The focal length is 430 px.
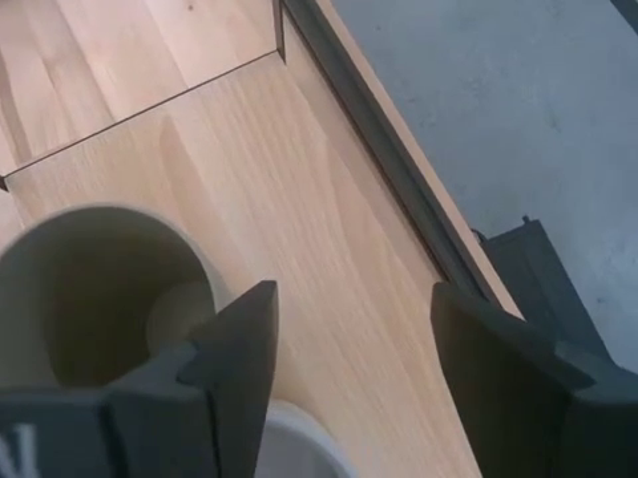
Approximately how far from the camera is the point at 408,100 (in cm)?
128.9

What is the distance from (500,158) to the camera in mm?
1259

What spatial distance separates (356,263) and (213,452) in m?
0.209

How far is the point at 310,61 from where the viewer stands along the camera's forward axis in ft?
1.108

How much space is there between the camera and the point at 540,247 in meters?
0.700

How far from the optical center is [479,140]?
1270 mm

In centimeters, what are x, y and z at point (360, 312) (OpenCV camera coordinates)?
(2.5, 4.5, 26.2)

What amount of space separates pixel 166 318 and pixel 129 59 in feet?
0.723

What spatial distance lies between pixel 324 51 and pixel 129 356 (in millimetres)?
259

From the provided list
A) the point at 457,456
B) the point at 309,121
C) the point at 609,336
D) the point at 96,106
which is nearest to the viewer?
the point at 457,456

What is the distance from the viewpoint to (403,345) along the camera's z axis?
0.258m

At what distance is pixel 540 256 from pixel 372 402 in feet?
1.820

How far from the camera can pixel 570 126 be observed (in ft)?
4.251

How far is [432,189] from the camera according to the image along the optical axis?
321mm

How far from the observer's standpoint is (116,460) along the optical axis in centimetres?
3.7

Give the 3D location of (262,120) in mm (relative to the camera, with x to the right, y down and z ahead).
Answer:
(-38, -80, 289)

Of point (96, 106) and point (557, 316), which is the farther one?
point (557, 316)

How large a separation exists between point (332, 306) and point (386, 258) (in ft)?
0.147

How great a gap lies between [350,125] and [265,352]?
26.4 centimetres

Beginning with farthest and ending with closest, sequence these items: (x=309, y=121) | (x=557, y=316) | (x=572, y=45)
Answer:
(x=572, y=45) → (x=557, y=316) → (x=309, y=121)

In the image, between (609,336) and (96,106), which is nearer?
(96,106)

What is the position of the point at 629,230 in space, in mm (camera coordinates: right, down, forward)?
(875, -24, 1228)
